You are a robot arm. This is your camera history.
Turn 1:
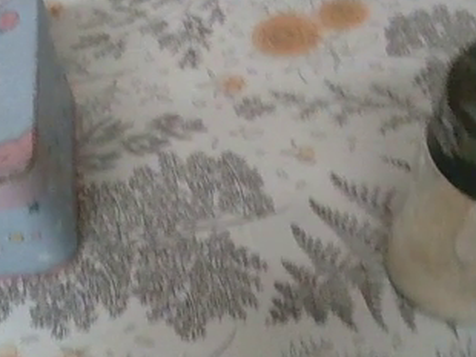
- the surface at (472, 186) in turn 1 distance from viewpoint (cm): 19.7
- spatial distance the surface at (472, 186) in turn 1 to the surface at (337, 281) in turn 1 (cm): 9.8
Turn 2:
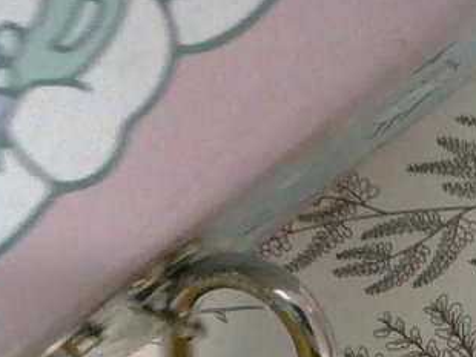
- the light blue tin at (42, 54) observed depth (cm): 5.2
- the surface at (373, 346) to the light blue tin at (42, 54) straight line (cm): 9.1
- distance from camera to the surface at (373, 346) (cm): 11.8
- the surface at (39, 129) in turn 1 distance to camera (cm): 24.8
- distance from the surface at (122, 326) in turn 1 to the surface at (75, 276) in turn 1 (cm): 3.7
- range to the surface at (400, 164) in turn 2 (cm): 12.3
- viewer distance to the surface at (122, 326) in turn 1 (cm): 26.9
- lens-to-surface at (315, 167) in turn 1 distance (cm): 31.9
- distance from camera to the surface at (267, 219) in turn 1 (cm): 30.1
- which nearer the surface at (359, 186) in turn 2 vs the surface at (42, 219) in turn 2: surface at (42, 219) in turn 2
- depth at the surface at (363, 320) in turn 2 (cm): 11.9
